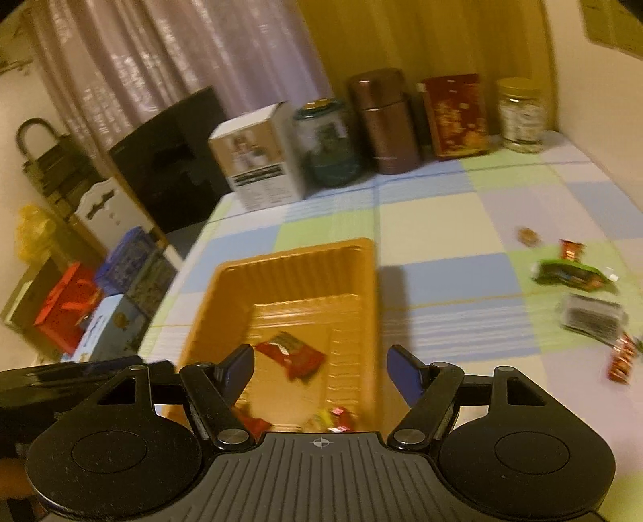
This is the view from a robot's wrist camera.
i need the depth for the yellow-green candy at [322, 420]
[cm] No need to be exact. approx. 26 centimetres
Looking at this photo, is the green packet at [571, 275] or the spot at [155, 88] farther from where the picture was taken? the spot at [155, 88]
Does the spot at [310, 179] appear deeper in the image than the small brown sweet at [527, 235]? yes
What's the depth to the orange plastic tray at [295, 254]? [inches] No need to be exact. approx. 14 inches
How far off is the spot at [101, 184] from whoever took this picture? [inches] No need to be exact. approx. 45 inches
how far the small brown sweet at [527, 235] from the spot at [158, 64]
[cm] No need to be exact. approx. 172 centimetres
